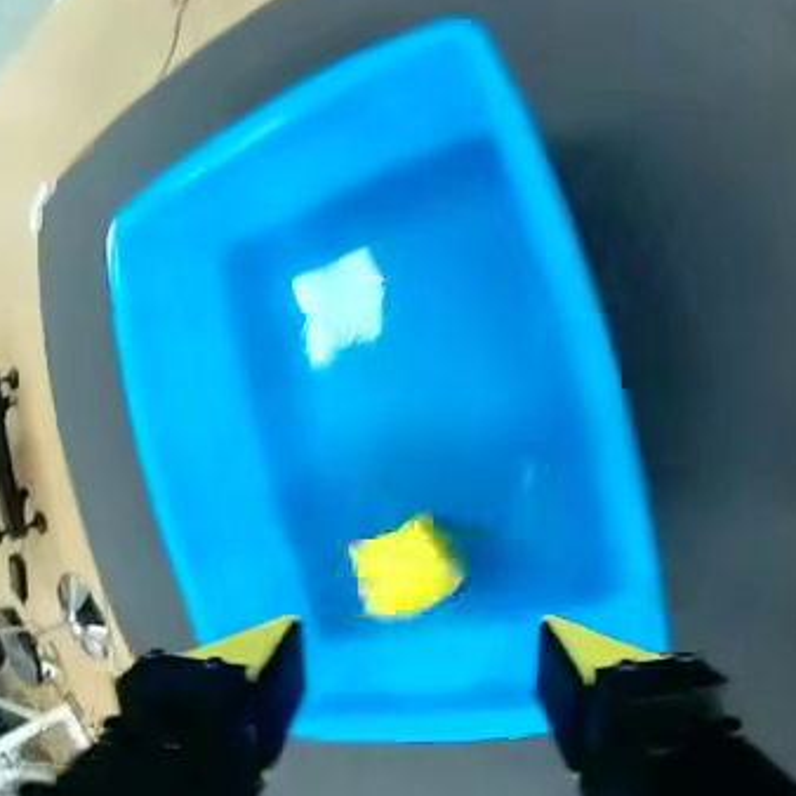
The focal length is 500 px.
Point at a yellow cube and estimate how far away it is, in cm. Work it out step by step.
Pixel: (408, 568)
Opposite edges: (389, 532), (423, 613)
Size in the image = sqrt((423 - 389)^2 + (613 - 532)^2) = 88 px
Actual size ≈ 3.4 cm
Distance = focal length * actual size / size in the image = 500 * 3.4 / 88 = 19.3 cm
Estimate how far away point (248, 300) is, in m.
0.232
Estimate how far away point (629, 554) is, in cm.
12.6
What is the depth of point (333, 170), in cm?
18.8
